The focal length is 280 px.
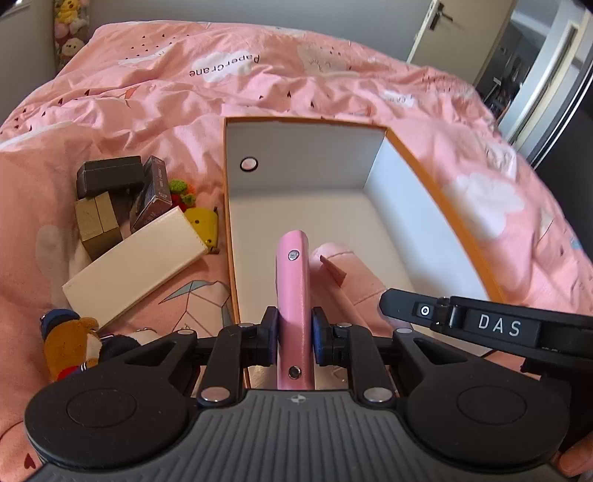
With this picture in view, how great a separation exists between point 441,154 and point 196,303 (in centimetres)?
41.2

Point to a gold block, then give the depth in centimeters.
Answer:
(94, 219), 22.0 centimeters

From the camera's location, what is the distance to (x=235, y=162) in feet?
1.072

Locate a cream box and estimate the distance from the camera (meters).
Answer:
(136, 267), 0.234 meters

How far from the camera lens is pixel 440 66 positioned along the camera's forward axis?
162.8cm

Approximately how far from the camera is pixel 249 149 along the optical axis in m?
0.315

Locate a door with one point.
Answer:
(456, 33)

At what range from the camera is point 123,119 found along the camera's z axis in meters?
0.334

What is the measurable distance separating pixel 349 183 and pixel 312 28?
174.7 centimetres

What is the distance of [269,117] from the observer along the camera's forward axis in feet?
0.938

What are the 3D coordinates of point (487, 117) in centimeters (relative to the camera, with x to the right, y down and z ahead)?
(77.4, -53.2, 83.8)

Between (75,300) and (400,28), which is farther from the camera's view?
(400,28)

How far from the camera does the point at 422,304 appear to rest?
0.469 ft

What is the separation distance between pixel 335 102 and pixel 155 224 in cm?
48.4

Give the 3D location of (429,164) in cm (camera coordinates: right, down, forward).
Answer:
(20.6, -13.1, 38.6)

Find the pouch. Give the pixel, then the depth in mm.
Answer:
(344, 267), 199 mm

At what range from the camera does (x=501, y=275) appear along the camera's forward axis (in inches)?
10.71

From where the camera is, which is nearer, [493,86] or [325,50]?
[325,50]

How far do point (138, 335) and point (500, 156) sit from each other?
790 millimetres

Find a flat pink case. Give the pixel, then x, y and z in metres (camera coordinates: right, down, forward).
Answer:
(293, 281), at (-0.002, 0.018, 0.148)

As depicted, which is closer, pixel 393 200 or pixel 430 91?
pixel 393 200

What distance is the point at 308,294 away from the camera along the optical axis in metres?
0.146
